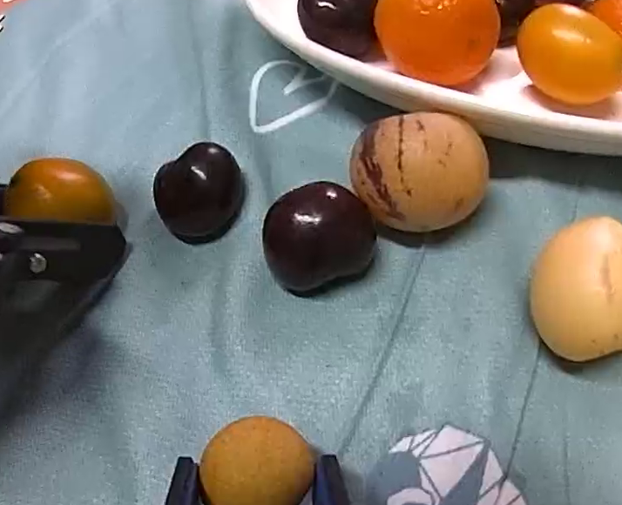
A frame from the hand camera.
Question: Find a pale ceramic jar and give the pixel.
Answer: Pale ceramic jar not visible

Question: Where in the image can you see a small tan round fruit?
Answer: (257, 477)

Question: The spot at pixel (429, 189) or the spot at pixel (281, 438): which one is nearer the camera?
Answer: The spot at pixel (281, 438)

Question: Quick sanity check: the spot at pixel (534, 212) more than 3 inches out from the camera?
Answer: Yes

